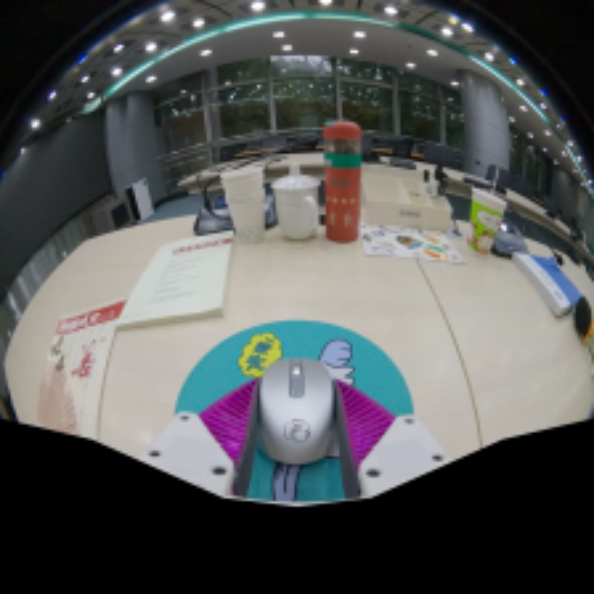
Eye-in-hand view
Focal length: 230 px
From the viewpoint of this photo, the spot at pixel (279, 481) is 133 mm away.
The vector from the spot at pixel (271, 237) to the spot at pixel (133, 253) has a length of 371 mm.
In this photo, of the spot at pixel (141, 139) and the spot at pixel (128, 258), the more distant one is the spot at pixel (141, 139).
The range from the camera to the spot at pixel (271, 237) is 458 mm.
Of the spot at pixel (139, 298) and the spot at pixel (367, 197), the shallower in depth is the spot at pixel (139, 298).
